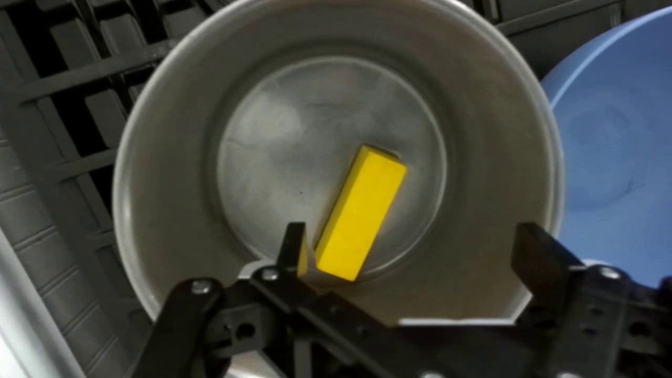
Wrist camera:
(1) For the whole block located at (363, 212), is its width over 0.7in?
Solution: yes
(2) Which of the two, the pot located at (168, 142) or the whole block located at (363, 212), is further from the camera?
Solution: The whole block.
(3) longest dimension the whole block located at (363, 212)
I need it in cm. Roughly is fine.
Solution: It's 8cm long.
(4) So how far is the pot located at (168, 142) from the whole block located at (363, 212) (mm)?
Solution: About 114mm, straight-line.
